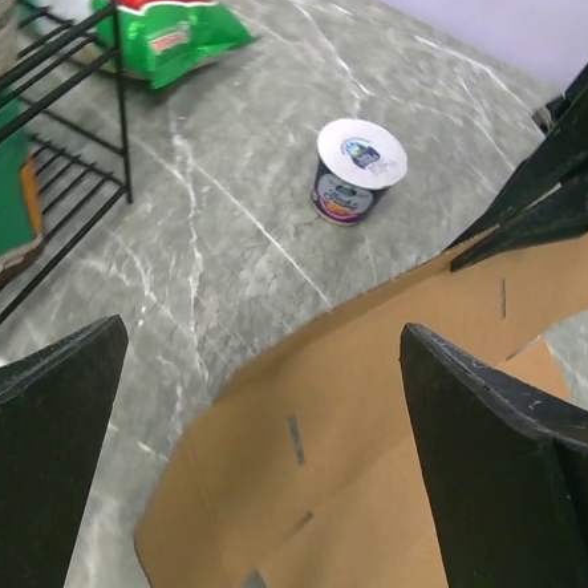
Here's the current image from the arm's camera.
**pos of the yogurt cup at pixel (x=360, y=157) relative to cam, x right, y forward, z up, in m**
0.062, 0.403, 0.090

